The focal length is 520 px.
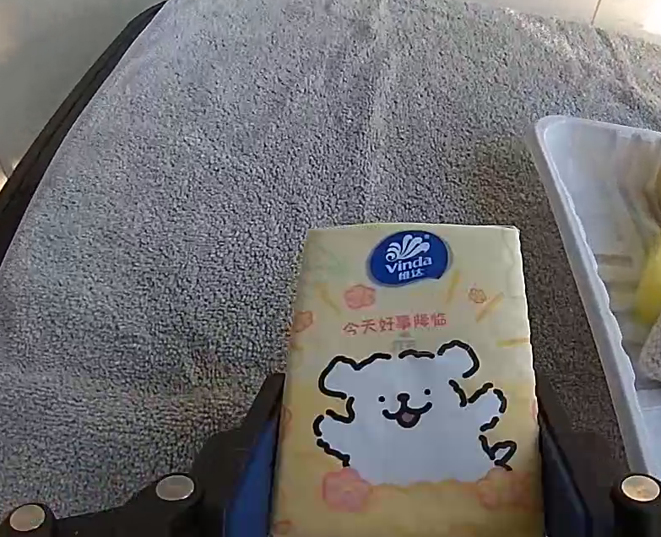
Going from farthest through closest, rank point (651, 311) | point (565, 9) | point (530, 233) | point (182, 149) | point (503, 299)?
point (565, 9) → point (182, 149) → point (530, 233) → point (651, 311) → point (503, 299)

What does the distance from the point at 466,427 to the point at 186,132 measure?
8.26 inches

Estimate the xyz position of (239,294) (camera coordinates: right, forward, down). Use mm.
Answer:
(-34, 192, 10)

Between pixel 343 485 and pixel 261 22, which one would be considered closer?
pixel 343 485

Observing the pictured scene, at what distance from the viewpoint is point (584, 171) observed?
23.4 cm

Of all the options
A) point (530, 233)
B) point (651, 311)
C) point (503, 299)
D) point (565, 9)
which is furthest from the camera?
point (565, 9)

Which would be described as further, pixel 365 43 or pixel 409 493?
pixel 365 43

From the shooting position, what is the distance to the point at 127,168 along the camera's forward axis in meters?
0.235

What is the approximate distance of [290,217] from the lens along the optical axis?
21.7 centimetres

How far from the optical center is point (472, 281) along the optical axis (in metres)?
0.111

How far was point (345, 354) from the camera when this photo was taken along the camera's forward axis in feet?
0.350

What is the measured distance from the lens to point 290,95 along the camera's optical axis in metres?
0.274

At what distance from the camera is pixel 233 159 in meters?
0.239

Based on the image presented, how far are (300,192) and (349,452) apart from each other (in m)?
0.150

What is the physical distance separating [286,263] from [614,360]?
124mm

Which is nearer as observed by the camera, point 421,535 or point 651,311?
point 421,535

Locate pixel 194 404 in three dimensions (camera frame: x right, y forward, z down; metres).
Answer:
(-0.045, 0.163, 0.044)

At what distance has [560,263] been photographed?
0.207m

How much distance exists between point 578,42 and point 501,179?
21.3 cm

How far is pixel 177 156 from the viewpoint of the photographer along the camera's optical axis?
0.239 metres

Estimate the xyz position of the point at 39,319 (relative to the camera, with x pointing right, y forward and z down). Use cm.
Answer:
(-11.4, 18.0, 2.0)

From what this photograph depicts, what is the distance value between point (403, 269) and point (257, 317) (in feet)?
0.275

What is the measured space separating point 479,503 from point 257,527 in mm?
40
